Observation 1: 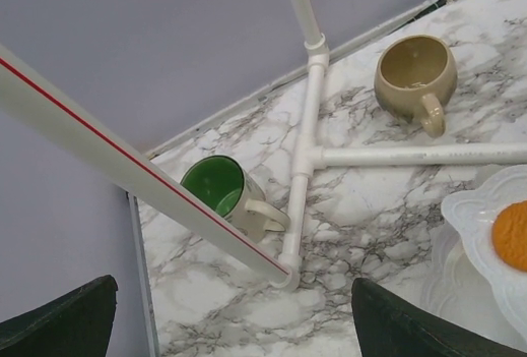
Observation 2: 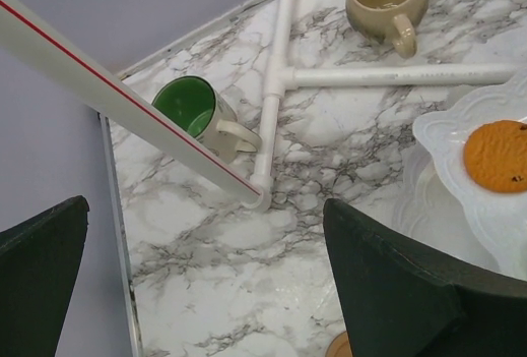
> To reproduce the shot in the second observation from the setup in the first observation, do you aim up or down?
down
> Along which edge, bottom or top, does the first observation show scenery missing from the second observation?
top
